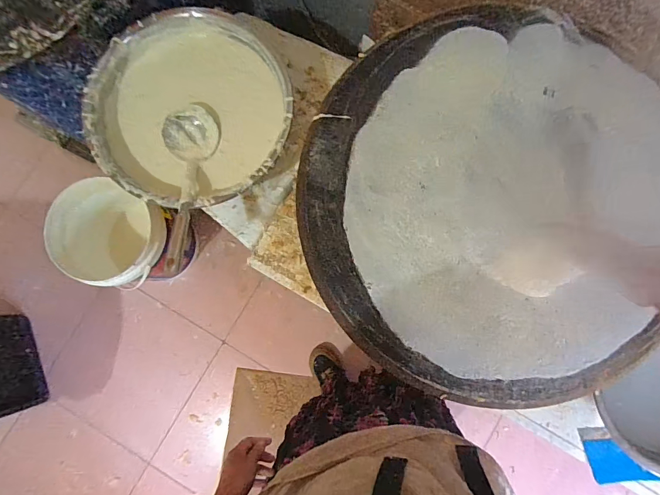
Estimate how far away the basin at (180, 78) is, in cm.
72.8
